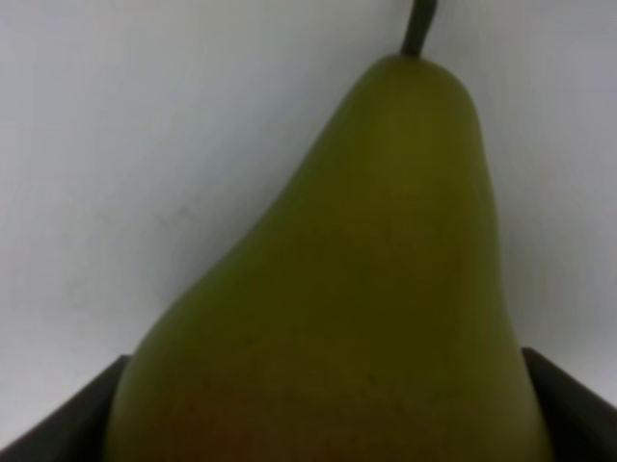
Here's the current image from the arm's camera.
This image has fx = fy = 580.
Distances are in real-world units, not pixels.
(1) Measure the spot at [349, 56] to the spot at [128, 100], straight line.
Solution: about 0.047 metres
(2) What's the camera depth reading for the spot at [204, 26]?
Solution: about 0.120 metres
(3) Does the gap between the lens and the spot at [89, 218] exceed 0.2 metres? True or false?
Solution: false
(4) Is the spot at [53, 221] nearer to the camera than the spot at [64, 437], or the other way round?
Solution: the spot at [64, 437]
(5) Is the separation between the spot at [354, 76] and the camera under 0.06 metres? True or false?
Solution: false
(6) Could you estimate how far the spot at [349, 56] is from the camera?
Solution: about 0.119 metres
